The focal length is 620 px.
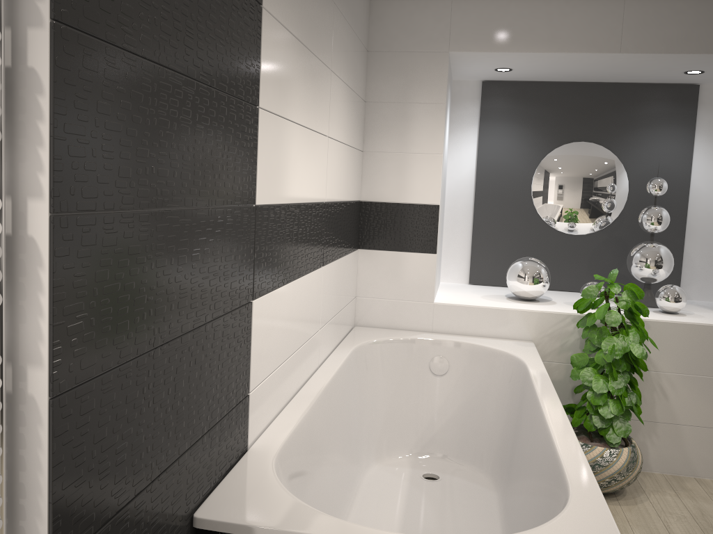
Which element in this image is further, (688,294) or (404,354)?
(688,294)

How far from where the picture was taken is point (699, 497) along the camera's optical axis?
3.12 metres

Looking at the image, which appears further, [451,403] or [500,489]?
[451,403]

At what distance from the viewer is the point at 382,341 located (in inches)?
130

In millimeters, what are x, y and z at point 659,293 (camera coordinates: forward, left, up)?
(3516, -1727, -264)

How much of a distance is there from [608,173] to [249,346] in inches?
121

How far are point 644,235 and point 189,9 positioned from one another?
3.58m

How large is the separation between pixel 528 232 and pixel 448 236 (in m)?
0.54

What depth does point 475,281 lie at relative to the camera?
14.0 feet

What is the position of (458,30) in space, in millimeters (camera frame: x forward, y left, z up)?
(3371, -557, 1180)

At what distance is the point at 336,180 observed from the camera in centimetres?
286

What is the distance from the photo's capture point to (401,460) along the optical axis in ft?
10.8

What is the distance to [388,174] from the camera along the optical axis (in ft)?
11.5

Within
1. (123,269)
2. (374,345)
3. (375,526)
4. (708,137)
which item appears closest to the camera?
(123,269)

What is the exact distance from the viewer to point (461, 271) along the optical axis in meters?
4.31

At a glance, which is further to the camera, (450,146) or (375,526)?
(450,146)

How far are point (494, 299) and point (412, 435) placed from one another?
0.96m

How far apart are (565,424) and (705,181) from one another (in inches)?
102

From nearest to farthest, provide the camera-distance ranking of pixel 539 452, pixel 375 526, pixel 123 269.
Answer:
pixel 123 269 < pixel 539 452 < pixel 375 526

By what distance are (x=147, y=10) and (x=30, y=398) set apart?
0.70 meters

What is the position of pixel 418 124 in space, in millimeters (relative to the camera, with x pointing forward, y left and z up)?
(3449, -348, 682)

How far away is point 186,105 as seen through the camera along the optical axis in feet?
4.30

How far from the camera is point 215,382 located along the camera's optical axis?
1.57m
